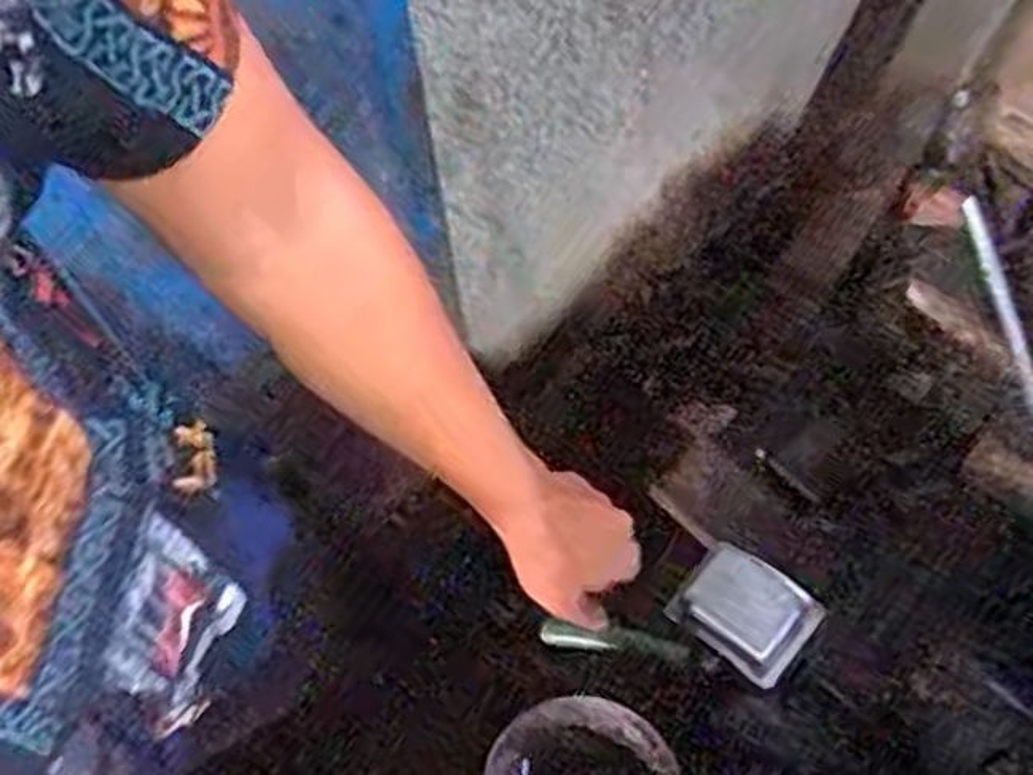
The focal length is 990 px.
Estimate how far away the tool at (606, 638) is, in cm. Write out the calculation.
Edge pixels: (538, 631), (690, 650)
Actual span across the line of sight ≈ 10.7 cm
Apparent span = √((690 - 538)² + (650 - 631)²) = 153 px
Depth = focal length · actual span / apparent span = 990 · 10.7 / 153 = 69.2 cm
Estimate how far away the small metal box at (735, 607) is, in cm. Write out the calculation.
Edge pixels: (692, 570), (799, 653)
Actual span across the line of sight ≈ 9.2 cm
Apparent span = √((799 - 692)² + (653 - 570)²) = 135 px
Depth = focal length · actual span / apparent span = 990 · 9.2 / 135 = 67.5 cm
